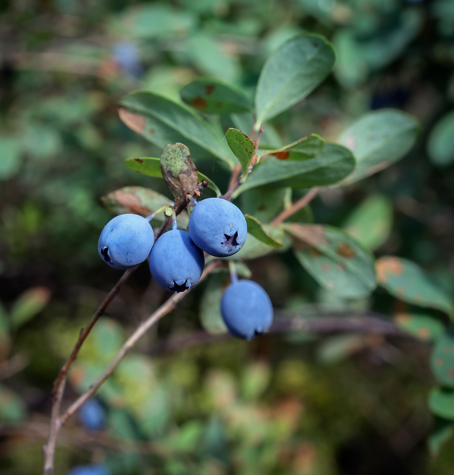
[request] What's the z-distance of the green leaf at [302, 170] from the camera in cm? Answer in a sentence.
[reply] The distance from the camera to the green leaf at [302, 170] is 10.7 cm.
[request] Camera-to-thin brown twig at [131, 345] range in cm? Answer in a sentence.
[reply] From the viewpoint of this photo, the thin brown twig at [131, 345] is 10.1 cm away.
[request] What depth would a depth sensor at the camera report for the ripe blue berry at [218, 227] in cm? Answer in a sentence.
[reply] The photo places the ripe blue berry at [218, 227] at a depth of 8.6 cm.
[request] Depth reading at the blueberry at [176, 261] in cm? Answer in a sentence.
[reply] The range from the camera to the blueberry at [176, 261] is 8.8 cm.
[request] The blue berry cluster and the spot at [340, 270]: which one is nearer to the camera? Answer in a sentence.
[reply] Depth-wise, of the blue berry cluster and the spot at [340, 270], the nearer is the blue berry cluster.
[request] I want to know how far the spot at [197, 140] is from the camera. In cm, please. Answer in a sentence.
[reply] In camera coordinates, the spot at [197, 140] has a depth of 10.9 cm.
[request] In this photo, does the spot at [278, 62] lie less than 20 cm from the point the shot was taken from? Yes or no?
[reply] yes
